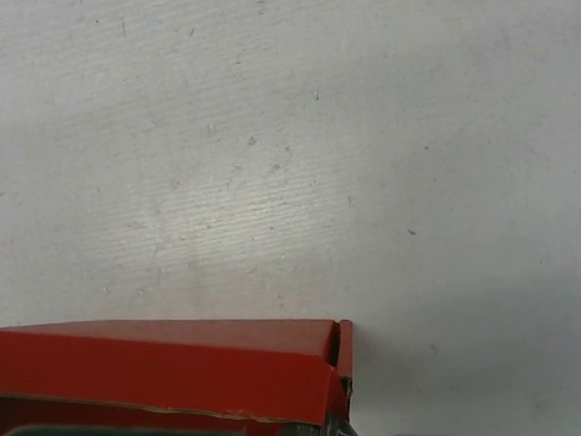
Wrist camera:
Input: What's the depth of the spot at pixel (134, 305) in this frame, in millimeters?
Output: About 234 mm
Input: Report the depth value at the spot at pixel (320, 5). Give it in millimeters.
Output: About 236 mm
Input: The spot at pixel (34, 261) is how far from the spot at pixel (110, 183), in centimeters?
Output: About 5.3 cm
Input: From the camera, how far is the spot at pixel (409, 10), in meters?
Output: About 0.230 m
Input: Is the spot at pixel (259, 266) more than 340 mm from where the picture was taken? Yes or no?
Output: No
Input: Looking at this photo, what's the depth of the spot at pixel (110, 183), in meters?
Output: About 0.241 m
